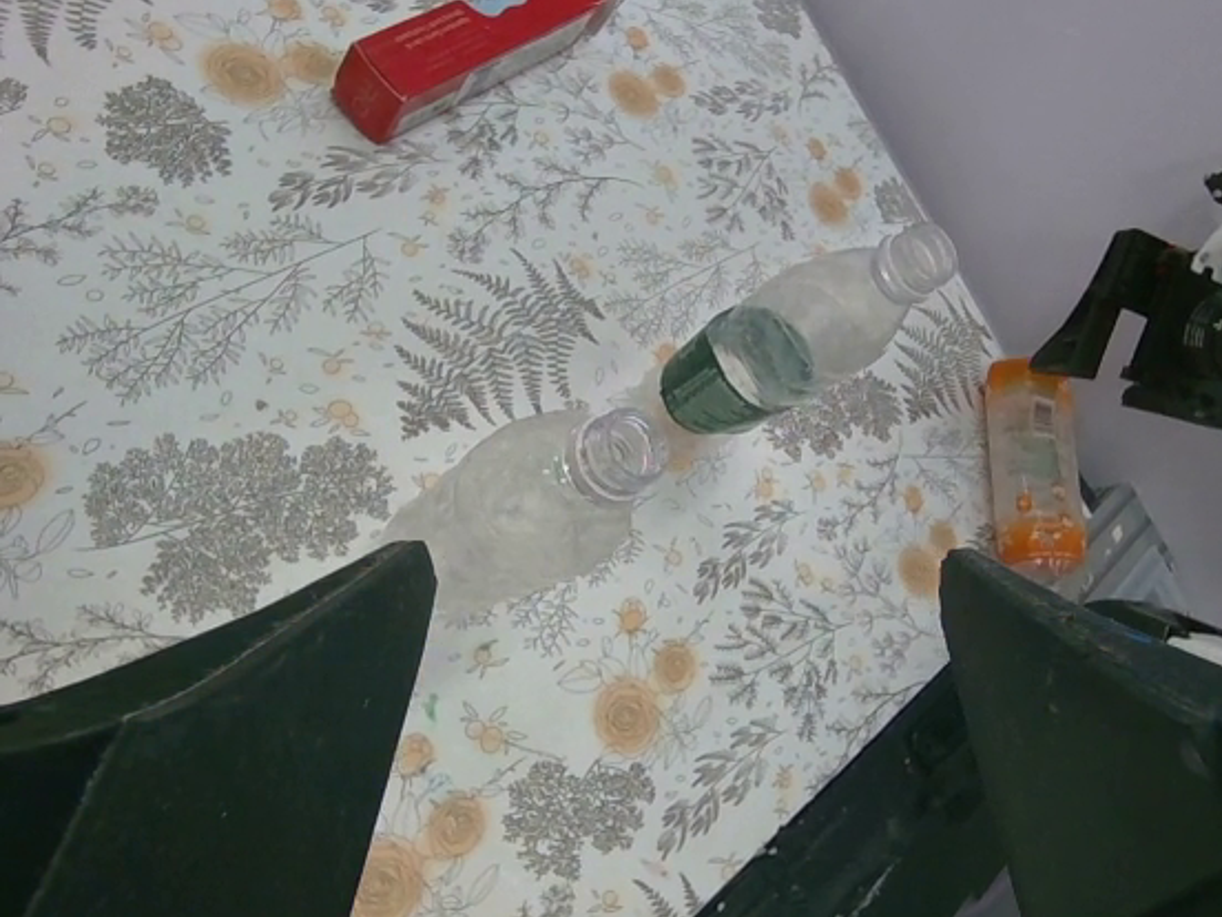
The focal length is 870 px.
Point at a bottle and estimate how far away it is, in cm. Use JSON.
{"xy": [527, 512], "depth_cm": 29.9}
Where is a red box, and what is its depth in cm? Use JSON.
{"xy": [406, 74], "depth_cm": 47.4}
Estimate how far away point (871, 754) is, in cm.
55.8
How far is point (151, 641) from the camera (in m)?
0.370
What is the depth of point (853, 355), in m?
0.429
